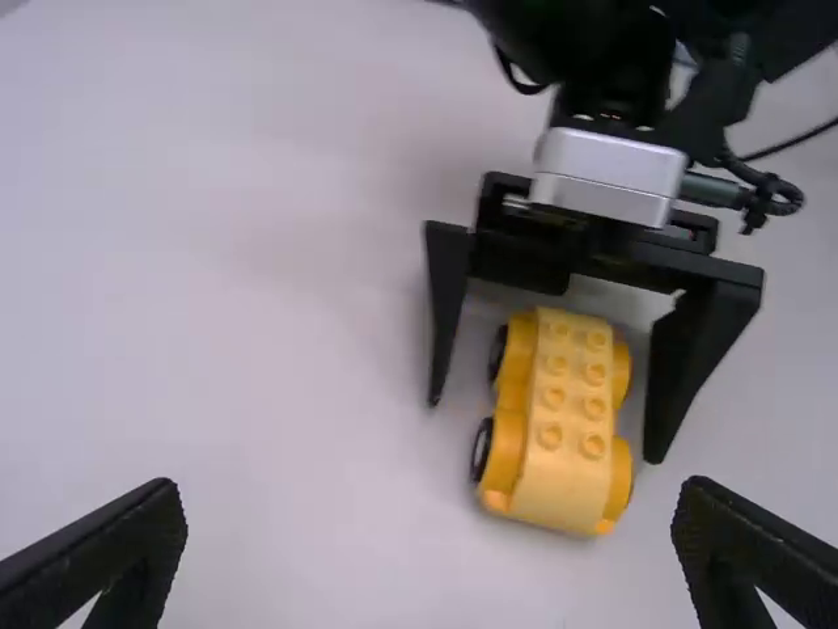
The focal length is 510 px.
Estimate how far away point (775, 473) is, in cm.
23.7
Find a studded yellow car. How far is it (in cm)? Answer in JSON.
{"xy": [564, 413], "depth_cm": 19.7}
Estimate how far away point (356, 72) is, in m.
0.375
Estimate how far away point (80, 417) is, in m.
0.212
